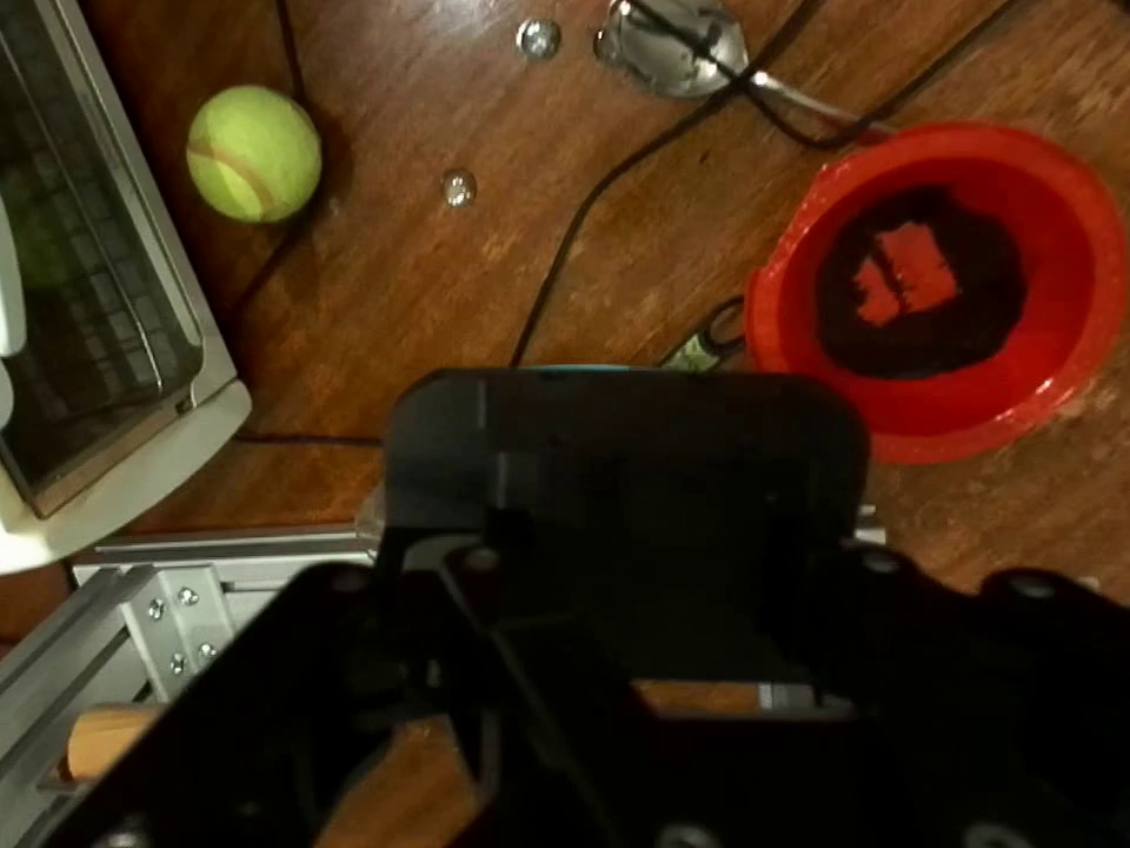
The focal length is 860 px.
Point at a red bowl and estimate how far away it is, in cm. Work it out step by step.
Location: (945, 416)
Opposite edges: (813, 184), (1080, 387)
Span in the image = √((1080 − 813)² + (387 − 184)²) = 335 px
Real span ≈ 14.4 cm
Distance from the camera = focal length × real span / span in the image = 860 × 14.4 / 335 = 37.0 cm
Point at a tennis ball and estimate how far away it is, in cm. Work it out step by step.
Location: (254, 143)
Opposite edges: (253, 86), (253, 222)
Span in the image = 222 − 86 = 136 px
Real span ≈ 6.1 cm
Distance from the camera = focal length × real span / span in the image = 860 × 6.1 / 136 = 38.6 cm
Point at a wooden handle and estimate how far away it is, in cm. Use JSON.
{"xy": [108, 728], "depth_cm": 41.4}
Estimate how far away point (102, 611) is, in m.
0.483
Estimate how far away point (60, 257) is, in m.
0.435
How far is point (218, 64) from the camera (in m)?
0.436
